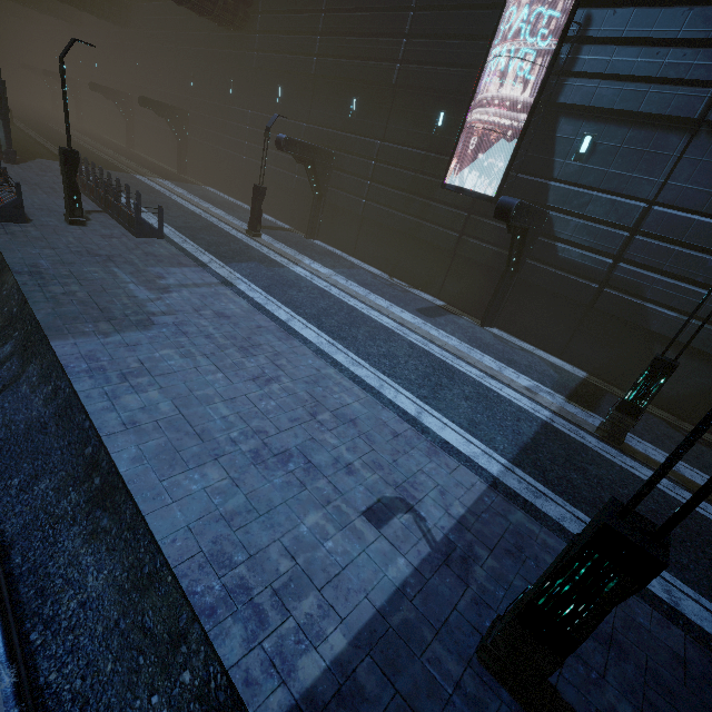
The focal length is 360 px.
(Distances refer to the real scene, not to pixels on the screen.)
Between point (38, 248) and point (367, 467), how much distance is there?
38.5ft

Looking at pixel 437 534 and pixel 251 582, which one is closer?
pixel 251 582

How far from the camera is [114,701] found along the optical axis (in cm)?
367

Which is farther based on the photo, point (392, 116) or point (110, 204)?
point (392, 116)

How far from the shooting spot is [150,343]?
7.88 m

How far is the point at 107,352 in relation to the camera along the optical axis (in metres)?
7.21

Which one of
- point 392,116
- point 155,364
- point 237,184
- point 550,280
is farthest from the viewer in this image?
point 237,184

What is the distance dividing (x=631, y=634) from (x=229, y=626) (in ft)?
17.4

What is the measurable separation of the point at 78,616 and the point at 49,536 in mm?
1275

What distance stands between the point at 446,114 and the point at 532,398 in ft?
42.7

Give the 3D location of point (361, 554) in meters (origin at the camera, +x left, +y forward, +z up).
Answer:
(-0.07, 4.86, -2.71)

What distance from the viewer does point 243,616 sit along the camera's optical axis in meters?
3.87

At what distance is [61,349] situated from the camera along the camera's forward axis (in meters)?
6.90

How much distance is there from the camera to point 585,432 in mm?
9641

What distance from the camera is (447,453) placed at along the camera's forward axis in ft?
23.8

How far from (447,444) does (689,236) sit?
10.8 metres

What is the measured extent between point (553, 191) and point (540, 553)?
506 inches

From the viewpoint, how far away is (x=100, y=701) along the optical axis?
3678mm

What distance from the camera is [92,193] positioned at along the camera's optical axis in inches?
638

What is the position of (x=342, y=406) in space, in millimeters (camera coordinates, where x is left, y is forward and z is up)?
(300, 7691, -1094)

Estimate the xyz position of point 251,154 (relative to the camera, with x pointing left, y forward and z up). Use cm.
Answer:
(725, 2480, 1406)

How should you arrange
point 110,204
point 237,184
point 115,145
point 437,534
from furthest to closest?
1. point 115,145
2. point 237,184
3. point 110,204
4. point 437,534

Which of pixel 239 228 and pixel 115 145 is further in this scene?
pixel 115 145
